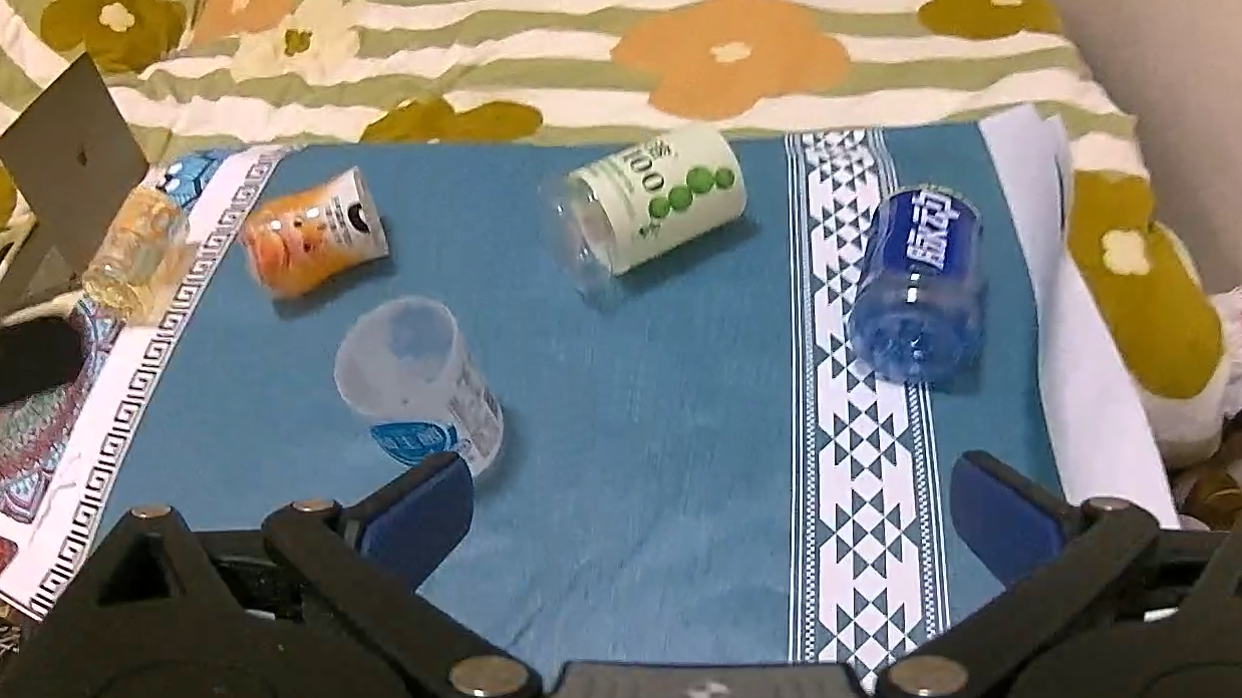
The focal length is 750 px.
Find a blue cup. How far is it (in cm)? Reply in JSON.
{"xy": [923, 283], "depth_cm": 33.8}
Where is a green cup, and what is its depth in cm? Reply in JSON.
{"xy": [650, 213], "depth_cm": 39.0}
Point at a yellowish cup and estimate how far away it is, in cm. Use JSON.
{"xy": [135, 248], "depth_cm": 38.5}
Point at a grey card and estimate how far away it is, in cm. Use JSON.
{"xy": [73, 167], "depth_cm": 66.4}
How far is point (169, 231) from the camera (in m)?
0.413
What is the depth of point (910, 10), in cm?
95.8
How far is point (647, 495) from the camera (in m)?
0.336
